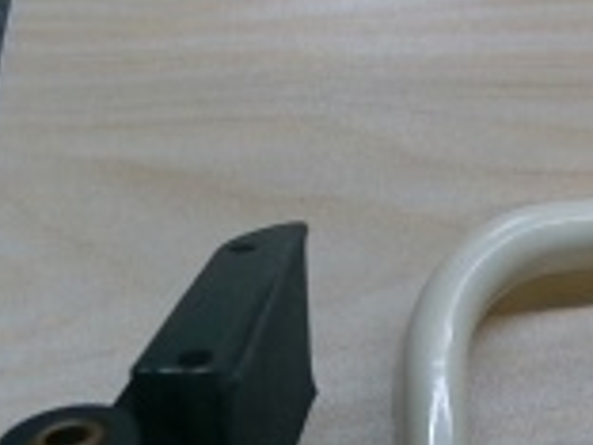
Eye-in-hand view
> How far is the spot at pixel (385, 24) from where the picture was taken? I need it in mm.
168
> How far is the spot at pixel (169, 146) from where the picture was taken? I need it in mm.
155
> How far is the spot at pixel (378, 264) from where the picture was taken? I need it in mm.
141
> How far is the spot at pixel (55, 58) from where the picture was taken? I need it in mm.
167
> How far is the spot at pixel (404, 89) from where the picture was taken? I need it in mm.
159
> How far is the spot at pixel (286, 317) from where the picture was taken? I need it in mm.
90
